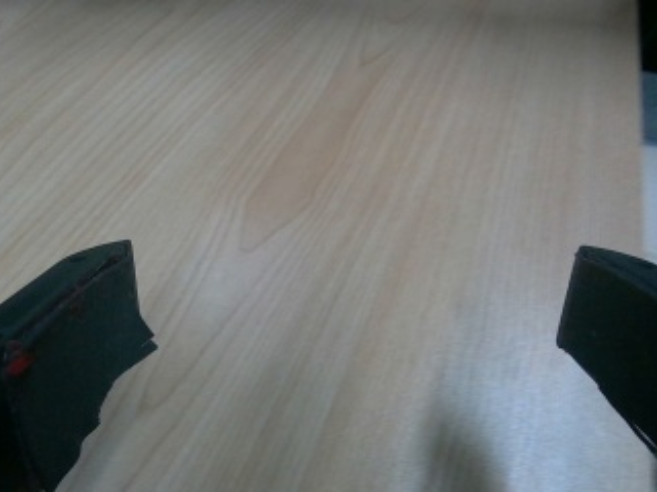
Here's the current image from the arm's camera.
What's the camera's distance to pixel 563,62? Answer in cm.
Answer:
23.3 centimeters
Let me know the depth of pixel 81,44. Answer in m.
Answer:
0.243 meters
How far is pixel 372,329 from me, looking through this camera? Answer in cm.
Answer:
13.8 centimeters
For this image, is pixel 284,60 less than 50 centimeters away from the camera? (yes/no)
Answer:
yes
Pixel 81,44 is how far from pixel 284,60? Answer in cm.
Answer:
11.8 centimeters
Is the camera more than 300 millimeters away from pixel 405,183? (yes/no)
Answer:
no
